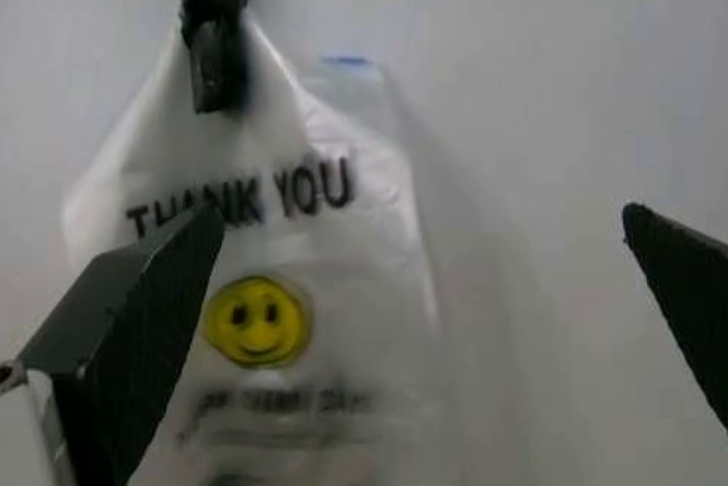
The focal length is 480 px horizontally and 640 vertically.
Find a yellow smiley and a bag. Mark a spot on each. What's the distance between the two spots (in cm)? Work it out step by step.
Yellow smiley: at (254, 319), depth ≈ 43.8 cm
Bag: at (304, 420), depth ≈ 42.0 cm
Gap across the image ≈ 7.9 cm
Depth gap = 43.8 − 42.0 = 1.8 cm
Distance = √(gap across the image² + depth gap²) = √(7.9² + 1.8²) = 8.1 cm
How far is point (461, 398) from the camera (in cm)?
44.6
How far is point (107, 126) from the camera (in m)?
0.455
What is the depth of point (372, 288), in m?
0.368
